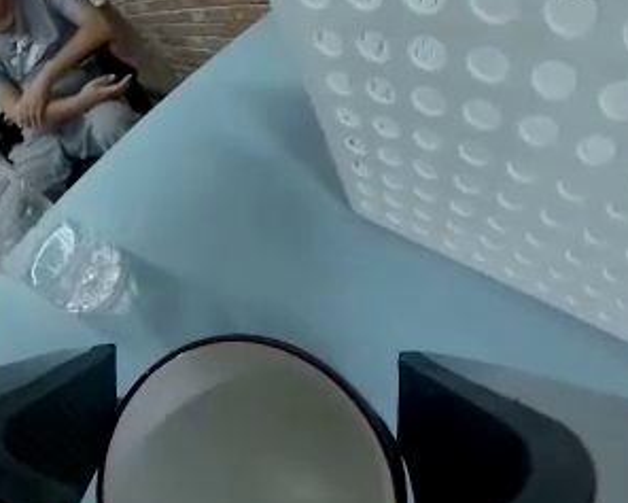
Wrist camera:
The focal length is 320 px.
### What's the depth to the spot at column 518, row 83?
About 7 cm from the camera.

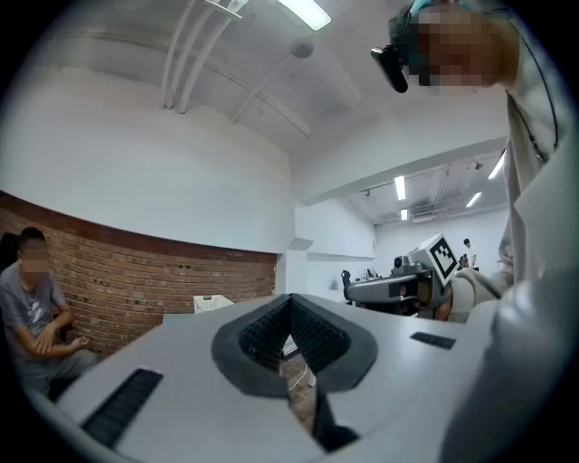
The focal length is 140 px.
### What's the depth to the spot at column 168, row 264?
About 97 cm from the camera.

